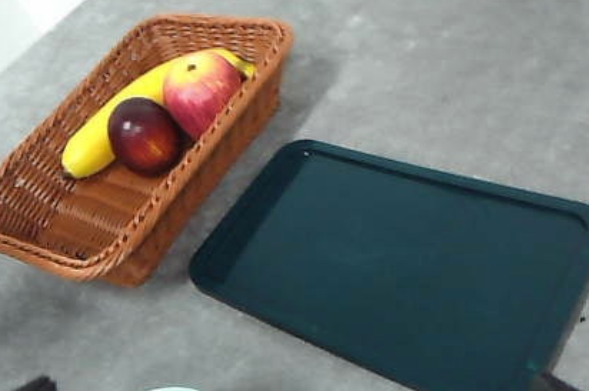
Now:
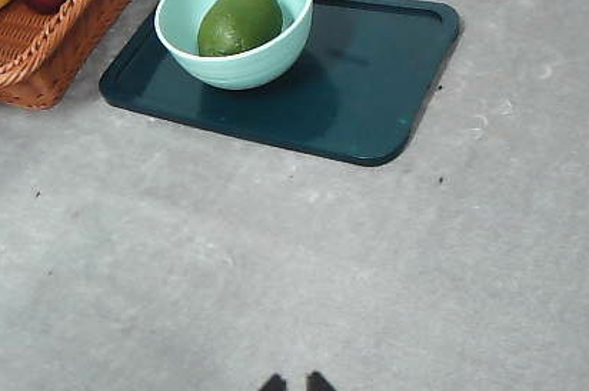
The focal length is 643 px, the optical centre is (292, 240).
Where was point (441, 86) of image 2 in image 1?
[583, 317]
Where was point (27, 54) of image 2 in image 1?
[114, 247]
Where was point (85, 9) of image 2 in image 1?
[180, 190]
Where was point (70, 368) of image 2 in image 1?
out of view
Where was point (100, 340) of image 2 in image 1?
out of view
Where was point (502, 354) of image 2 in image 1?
out of view
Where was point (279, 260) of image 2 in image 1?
out of view
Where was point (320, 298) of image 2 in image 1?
out of view
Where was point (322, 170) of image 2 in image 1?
out of view
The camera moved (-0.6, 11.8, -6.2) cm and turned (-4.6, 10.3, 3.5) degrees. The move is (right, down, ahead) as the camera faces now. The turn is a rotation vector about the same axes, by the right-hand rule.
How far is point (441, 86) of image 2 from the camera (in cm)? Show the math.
Same point in image 1: (583, 317)
Lens distortion: small
With the camera's turn undone = (583, 317) rotated by (4.6, -10.3, -3.5) degrees = (454, 249)
Disparity in y = 249 − 86 = 163 px
Pixels from centre = 249 − 240 = 9 px
Depth = (focal length × move down − pixels from centre × move ahead) ÷ disparity = (643 × 11.8 − 9 × (-6.2)) ÷ 163 = (7587.4 − (-55.8)) ÷ 163 = 7643.2 ÷ 163 = 46.9 cm
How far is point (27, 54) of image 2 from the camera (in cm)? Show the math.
Same point in image 1: (114, 247)
Lens distortion: small
With the camera's turn undone = (114, 247) rotated by (4.6, -10.3, -3.5) degrees = (-20, 209)
Disparity in y = 209 − 54 = 155 px
Pixels from centre = 209 − 240 = -31 px
Depth = (focal length × move down − pixels from centre × move ahead) ÷ disparity = (643 × 11.8 − (-31) × (-6.2)) ÷ 155 = (7587.4 − 192.2) ÷ 155 = 7395.2 ÷ 155 = 47.7 cm
